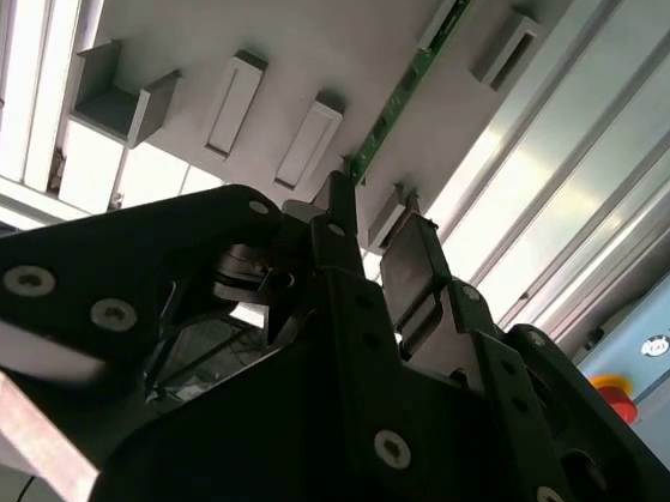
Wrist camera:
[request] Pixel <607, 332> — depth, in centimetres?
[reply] About 31.0 cm from the camera.
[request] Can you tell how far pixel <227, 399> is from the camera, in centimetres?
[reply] The camera is 7.0 cm from pixel <227, 399>.
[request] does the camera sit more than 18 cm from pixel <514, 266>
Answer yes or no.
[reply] yes
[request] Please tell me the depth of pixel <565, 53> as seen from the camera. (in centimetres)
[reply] 24.6 cm from the camera.
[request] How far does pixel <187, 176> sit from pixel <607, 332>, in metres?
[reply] Looks like 0.291 m.
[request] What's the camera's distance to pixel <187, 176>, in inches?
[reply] About 11.8 in from the camera.
